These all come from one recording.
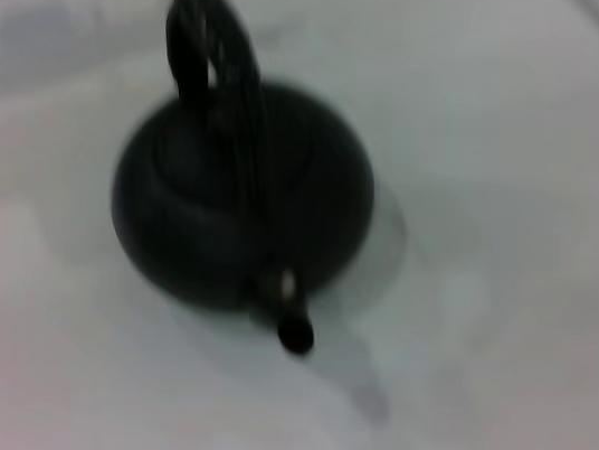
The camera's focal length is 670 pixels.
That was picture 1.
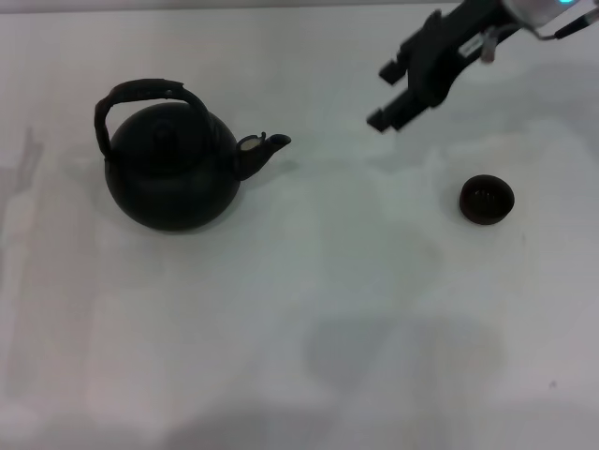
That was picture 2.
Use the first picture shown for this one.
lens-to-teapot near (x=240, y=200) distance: 29.0 cm
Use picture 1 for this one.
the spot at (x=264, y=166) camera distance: 28.6 cm
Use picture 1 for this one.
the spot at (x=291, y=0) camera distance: 46.9 cm
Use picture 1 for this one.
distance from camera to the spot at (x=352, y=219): 31.2 cm
